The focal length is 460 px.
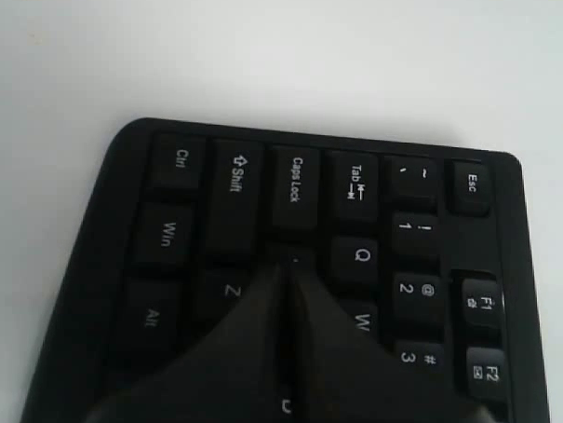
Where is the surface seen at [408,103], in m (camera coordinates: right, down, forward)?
(0.050, -0.042, 0.178)

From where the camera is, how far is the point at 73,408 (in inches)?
4.86

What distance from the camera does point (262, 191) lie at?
0.469 ft

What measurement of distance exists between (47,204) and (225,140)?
6.3 centimetres

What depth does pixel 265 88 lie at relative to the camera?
0.571 ft

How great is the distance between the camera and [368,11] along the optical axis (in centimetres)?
19.0

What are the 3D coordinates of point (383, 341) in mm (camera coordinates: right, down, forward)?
(29, 36, 131)

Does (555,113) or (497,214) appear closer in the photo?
(497,214)

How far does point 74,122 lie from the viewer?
16.3 centimetres

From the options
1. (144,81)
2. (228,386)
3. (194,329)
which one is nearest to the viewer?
(228,386)

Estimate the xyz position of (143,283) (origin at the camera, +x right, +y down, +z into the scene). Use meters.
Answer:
(-0.039, 0.020, 0.132)

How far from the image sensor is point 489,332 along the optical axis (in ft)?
0.438

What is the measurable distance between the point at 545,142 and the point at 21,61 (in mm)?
200

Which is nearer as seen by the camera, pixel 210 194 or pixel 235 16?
pixel 210 194

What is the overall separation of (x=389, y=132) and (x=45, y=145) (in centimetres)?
12.4

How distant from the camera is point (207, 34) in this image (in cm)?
17.9

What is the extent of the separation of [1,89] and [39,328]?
0.086 m

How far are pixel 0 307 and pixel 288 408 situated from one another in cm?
9.2

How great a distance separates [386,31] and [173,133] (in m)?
0.101

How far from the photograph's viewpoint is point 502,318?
0.135 metres

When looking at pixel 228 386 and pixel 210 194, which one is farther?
pixel 210 194

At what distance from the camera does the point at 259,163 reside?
5.70 inches

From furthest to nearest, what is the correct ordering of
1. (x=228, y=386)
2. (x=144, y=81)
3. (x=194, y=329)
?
(x=144, y=81) > (x=194, y=329) > (x=228, y=386)
